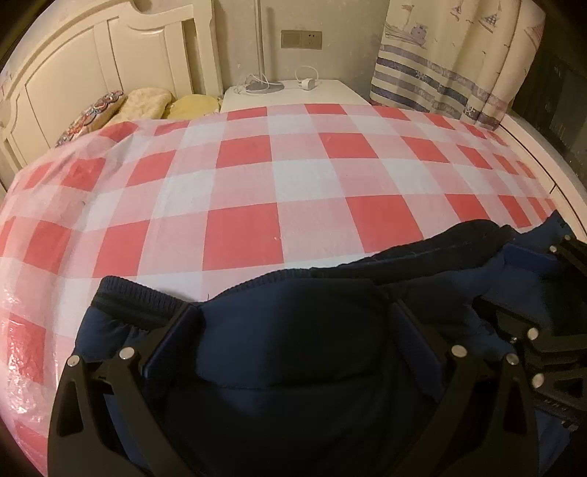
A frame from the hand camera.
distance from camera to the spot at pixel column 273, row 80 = 74.0 cm
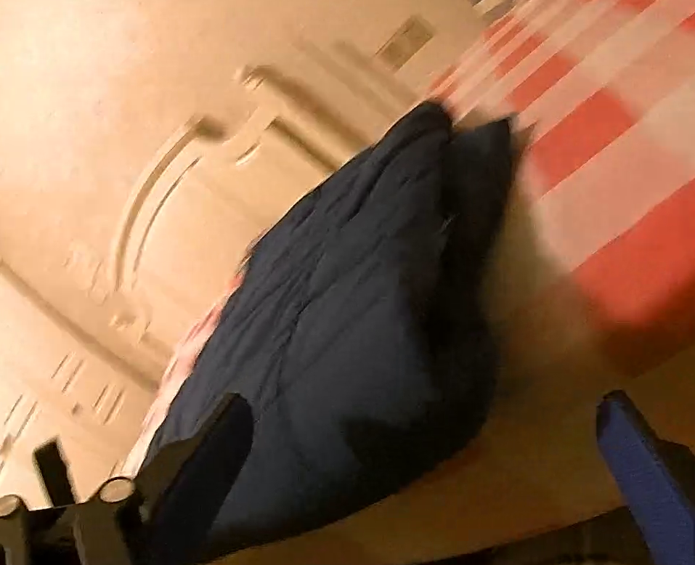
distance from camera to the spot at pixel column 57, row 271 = 193.7 cm
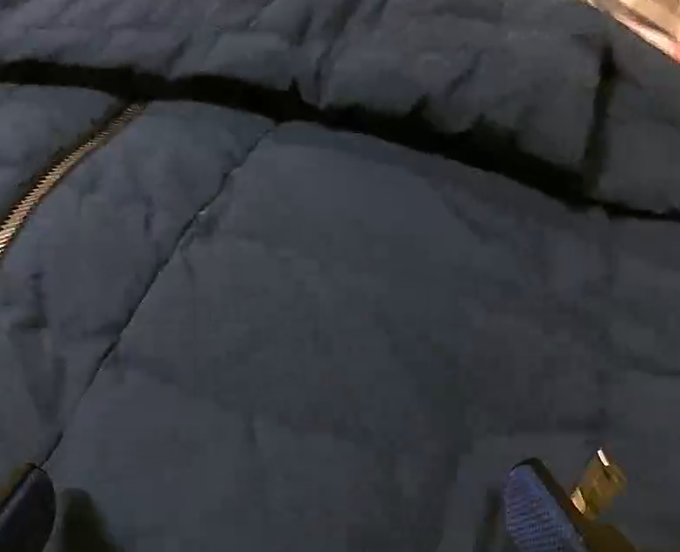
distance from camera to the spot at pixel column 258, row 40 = 17.4 cm
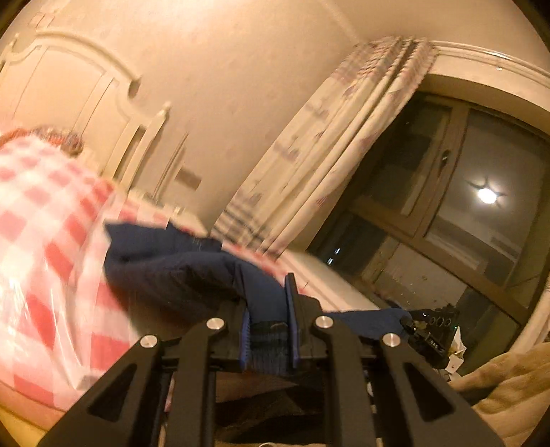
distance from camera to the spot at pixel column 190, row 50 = 89.4 cm
